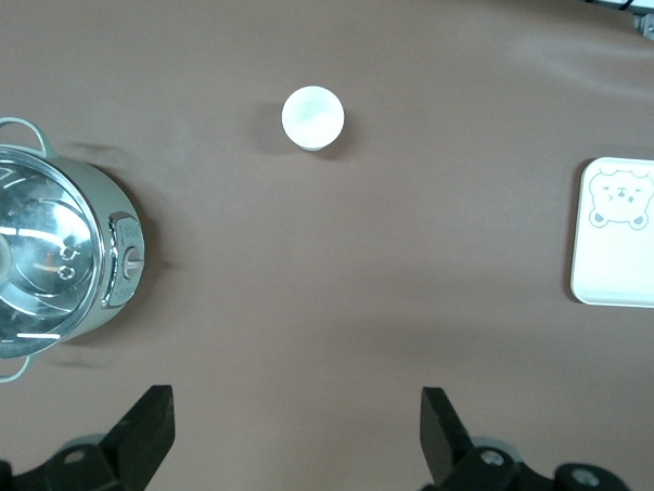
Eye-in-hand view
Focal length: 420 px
Looking at this photo, what's the depth of the spot at (599, 403), in mm? Roughly is fine. Tell me briefly. The distance between the lens and the spot at (599, 403) is 657 mm.
How much distance lies between the spot at (249, 280) and the spot at (531, 426), point to point, in mm? Roughly is fine. Tell me briefly. As the crow flies, the spot at (249, 280) to the spot at (531, 426) is 495 mm.
So how far away from us is the spot at (249, 280) in this picture, in mm? Roughly is fine. Tell me briefly. The distance between the lens and the spot at (249, 280) is 617 mm.
